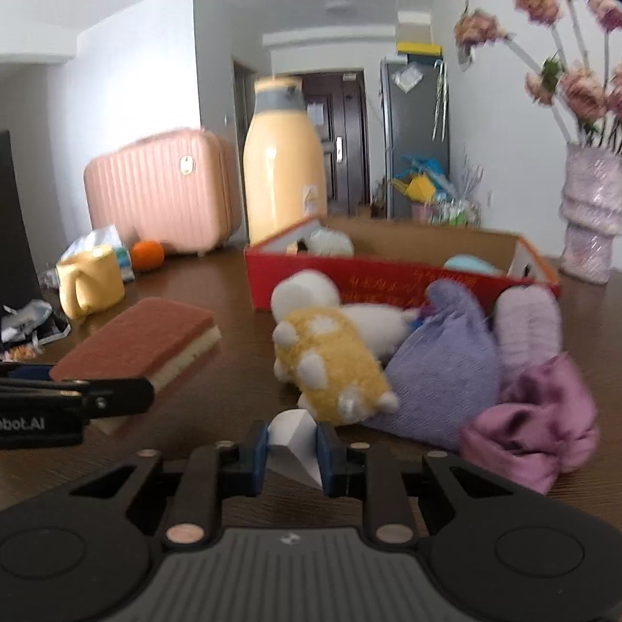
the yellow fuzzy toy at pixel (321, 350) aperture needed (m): 0.051
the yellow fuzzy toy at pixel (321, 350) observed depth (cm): 22.2
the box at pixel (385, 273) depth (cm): 32.4
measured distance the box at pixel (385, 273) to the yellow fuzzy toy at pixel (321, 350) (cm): 14.2
